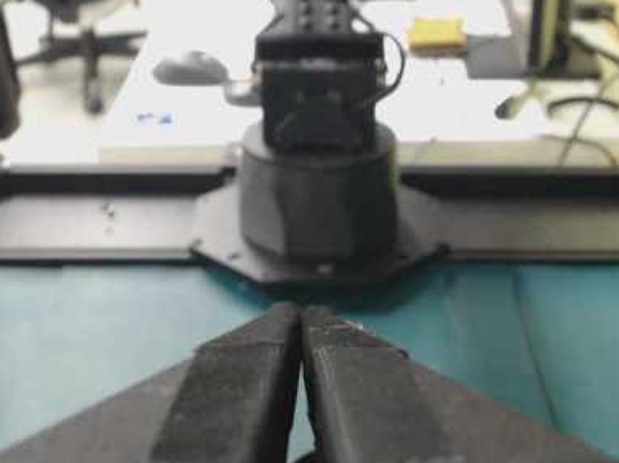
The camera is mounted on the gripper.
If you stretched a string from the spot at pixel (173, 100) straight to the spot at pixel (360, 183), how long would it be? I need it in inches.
20.8
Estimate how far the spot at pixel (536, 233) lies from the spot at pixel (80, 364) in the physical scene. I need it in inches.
13.8
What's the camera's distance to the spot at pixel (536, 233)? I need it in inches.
31.2
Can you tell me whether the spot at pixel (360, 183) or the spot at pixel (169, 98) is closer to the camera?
spot at pixel (360, 183)
